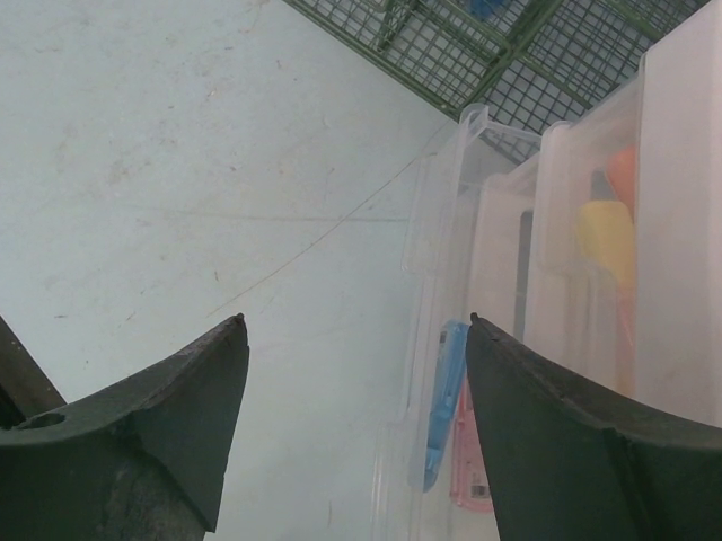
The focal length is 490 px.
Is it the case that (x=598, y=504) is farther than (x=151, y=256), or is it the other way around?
(x=151, y=256)

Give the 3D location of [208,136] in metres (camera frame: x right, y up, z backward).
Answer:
(-0.106, 0.093, -0.336)

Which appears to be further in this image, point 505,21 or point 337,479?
point 505,21

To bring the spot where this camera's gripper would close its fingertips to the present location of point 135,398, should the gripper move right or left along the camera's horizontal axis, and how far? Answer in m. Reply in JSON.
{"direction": "left", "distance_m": 0.038}

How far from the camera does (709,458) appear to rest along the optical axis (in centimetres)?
4.6

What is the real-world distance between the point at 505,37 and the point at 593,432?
1.336 ft

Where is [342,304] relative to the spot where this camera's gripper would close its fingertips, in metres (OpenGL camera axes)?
(-0.011, -0.007, -0.185)

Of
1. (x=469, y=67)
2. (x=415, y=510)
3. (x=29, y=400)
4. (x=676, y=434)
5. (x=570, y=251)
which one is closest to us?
(x=676, y=434)

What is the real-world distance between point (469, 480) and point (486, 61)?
0.324 meters

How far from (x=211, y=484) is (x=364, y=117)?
30.6cm

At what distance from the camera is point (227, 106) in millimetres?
343

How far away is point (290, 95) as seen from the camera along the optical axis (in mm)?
356

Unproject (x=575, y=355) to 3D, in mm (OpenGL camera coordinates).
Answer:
(89, -35, -201)

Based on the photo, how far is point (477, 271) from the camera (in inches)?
11.22

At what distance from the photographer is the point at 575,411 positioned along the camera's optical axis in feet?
0.260

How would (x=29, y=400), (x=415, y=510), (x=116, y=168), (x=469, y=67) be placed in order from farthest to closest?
(x=469, y=67), (x=116, y=168), (x=29, y=400), (x=415, y=510)

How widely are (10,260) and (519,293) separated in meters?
0.307

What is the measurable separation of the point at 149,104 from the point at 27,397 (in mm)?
201

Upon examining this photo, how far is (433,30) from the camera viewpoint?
1.285 feet

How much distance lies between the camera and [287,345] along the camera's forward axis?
0.321 m

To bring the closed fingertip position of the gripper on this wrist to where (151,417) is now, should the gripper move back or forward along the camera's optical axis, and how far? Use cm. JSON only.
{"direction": "back", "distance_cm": 7.1}

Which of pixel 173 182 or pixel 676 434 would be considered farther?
pixel 173 182

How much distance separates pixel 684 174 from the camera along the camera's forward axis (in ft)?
0.481

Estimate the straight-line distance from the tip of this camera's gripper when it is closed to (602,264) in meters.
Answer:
0.112

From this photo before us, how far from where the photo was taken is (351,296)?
0.337 meters

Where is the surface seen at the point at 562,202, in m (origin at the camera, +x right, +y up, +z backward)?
(0.092, 0.031, -0.221)

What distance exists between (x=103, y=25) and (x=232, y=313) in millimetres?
221
